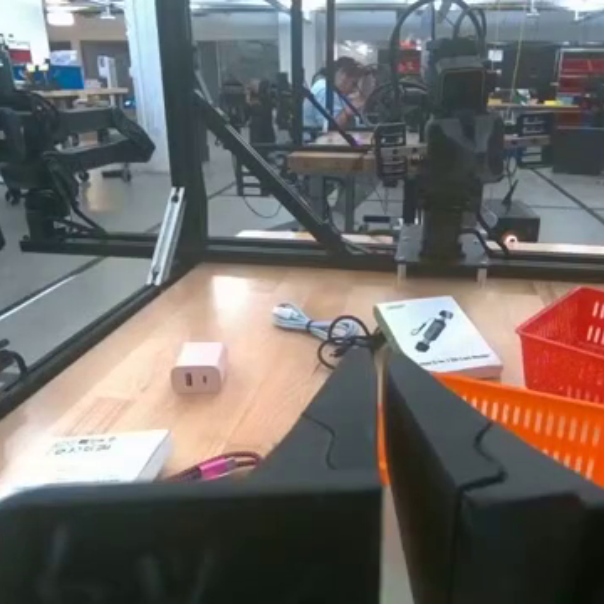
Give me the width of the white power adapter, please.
Maybe 4.3 centimeters.

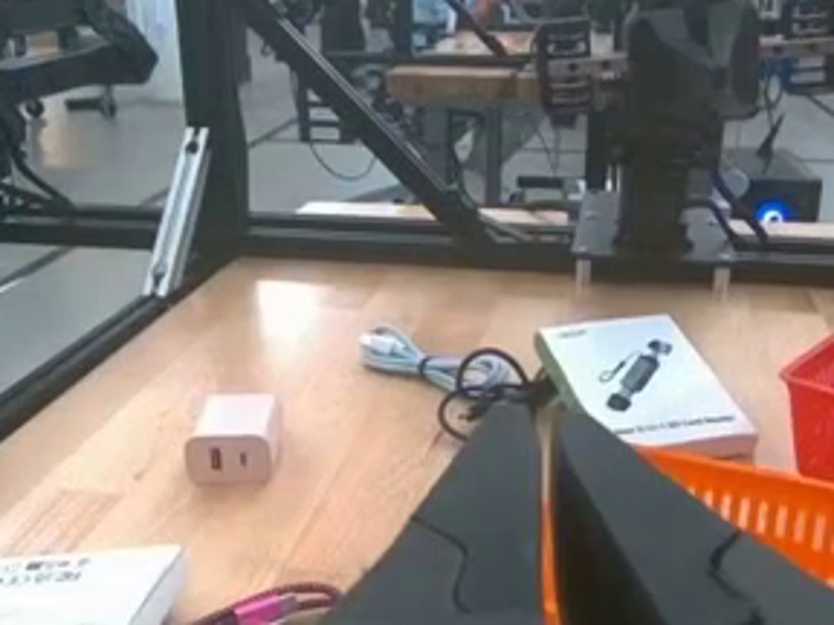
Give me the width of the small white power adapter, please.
Maybe 4.3 centimeters.

